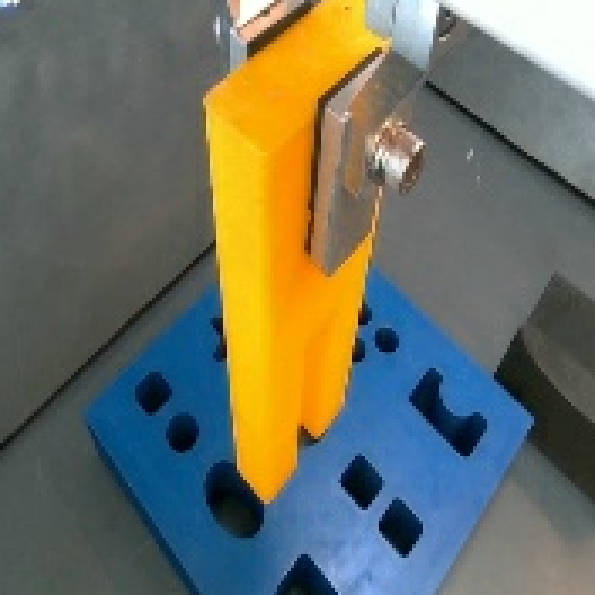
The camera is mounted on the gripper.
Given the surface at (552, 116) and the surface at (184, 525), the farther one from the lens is the surface at (552, 116).
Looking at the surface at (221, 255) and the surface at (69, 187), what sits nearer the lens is the surface at (221, 255).
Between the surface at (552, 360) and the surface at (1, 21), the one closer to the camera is the surface at (1, 21).
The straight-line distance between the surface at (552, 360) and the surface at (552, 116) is 220 mm.
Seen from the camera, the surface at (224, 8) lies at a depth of 127 mm.
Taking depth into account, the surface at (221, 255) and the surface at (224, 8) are 49 mm apart.
